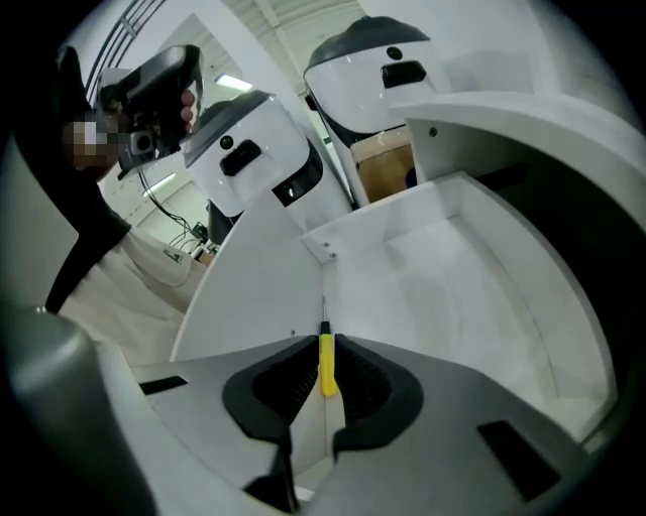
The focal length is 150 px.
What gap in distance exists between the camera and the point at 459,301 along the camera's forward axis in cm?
15.5

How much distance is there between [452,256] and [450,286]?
51 mm

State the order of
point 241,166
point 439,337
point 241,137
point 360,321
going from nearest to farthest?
point 439,337
point 360,321
point 241,137
point 241,166

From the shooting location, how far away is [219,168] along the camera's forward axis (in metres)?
0.47

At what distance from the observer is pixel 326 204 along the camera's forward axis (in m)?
0.70

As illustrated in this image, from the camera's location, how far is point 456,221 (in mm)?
216

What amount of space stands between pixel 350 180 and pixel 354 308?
0.75 meters

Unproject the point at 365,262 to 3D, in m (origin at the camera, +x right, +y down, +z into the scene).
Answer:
(0.070, 0.004, 0.268)

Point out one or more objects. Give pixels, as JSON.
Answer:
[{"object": "yellow handle", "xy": [326, 372]}]

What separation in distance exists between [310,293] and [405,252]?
171mm

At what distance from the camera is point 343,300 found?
247 mm

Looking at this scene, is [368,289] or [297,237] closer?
[368,289]

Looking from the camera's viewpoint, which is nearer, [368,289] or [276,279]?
[276,279]

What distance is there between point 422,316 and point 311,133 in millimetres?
1240

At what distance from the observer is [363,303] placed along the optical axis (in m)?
0.23

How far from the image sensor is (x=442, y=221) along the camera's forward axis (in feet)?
0.76

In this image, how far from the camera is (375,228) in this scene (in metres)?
0.25

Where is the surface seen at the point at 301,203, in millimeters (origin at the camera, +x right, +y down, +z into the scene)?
(-111, -251, 638)
